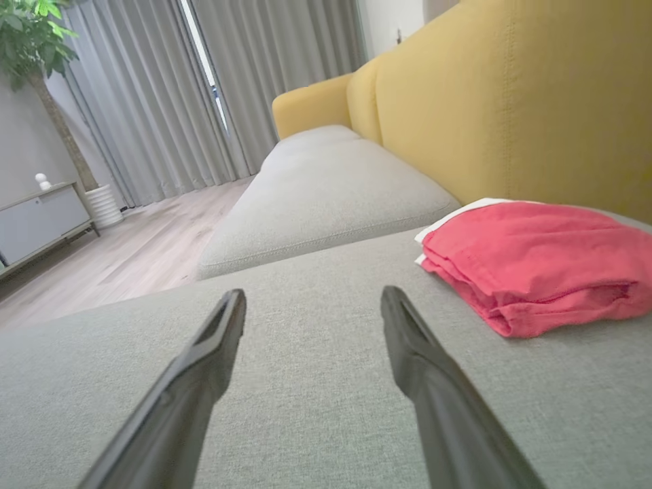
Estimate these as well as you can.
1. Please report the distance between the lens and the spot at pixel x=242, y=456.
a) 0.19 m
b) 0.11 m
a) 0.19 m
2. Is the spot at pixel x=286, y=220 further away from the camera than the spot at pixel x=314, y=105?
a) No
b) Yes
a) No
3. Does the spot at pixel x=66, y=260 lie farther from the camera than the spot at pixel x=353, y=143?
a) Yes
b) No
a) Yes
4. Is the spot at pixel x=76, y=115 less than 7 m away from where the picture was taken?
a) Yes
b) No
a) Yes
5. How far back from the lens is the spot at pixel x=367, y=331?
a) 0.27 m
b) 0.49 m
a) 0.27 m
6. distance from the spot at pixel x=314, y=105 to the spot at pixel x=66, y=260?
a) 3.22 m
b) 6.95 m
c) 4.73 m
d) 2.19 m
d) 2.19 m
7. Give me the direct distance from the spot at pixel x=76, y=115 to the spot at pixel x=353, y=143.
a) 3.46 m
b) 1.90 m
a) 3.46 m
